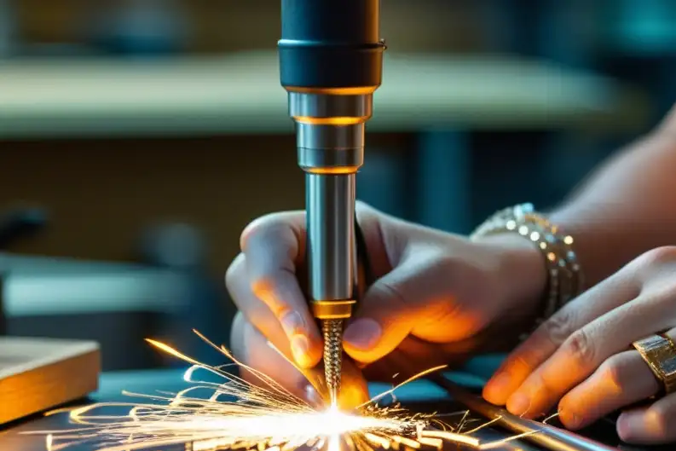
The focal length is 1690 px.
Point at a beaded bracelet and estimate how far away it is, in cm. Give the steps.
Pixel: (548, 248)
Edges: (506, 208), (576, 295)
Size in the image = √((576 − 506)² + (295 − 208)²) = 112 px
Physical size ≈ 5.0 cm
Distance from the camera = focal length × physical size / size in the image = 1690 × 5.0 / 112 = 75.4 cm
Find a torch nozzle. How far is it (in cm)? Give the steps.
Pixel: (332, 356)
Edges: (332, 319), (333, 406)
Size in the image = √((333 − 332)² + (406 − 319)²) = 87 px
Physical size ≈ 3.3 cm
Distance from the camera = focal length × physical size / size in the image = 1690 × 3.3 / 87 = 64.1 cm
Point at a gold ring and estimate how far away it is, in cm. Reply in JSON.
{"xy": [664, 361], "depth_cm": 60.7}
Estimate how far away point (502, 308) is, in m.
0.712
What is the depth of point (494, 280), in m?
0.705
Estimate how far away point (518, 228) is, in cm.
76.6
